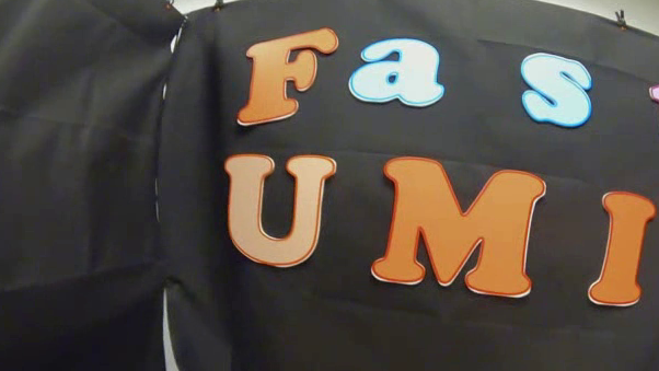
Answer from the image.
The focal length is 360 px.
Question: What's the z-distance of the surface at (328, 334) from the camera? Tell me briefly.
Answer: The camera is separated from the surface at (328, 334) by 741 millimetres.

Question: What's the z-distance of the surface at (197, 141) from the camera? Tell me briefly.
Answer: The camera is separated from the surface at (197, 141) by 933 millimetres.

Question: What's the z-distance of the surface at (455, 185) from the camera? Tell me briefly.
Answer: The camera is separated from the surface at (455, 185) by 695 millimetres.

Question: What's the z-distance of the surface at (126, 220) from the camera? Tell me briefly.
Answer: The camera is separated from the surface at (126, 220) by 791 millimetres.

